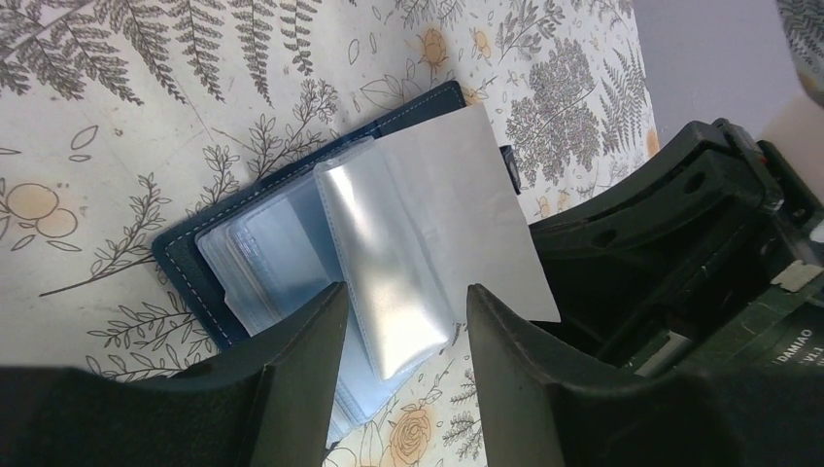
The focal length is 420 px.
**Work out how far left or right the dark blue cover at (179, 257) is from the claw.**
72 mm to the left

